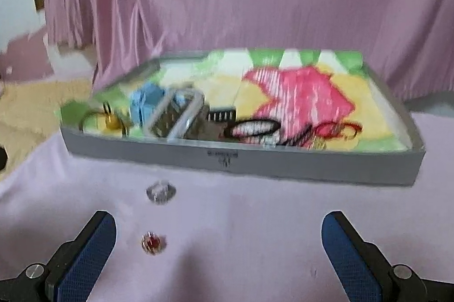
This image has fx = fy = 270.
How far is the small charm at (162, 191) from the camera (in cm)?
22.0
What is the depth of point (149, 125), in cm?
23.4
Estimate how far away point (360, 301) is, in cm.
6.8
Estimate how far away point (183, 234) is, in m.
0.175
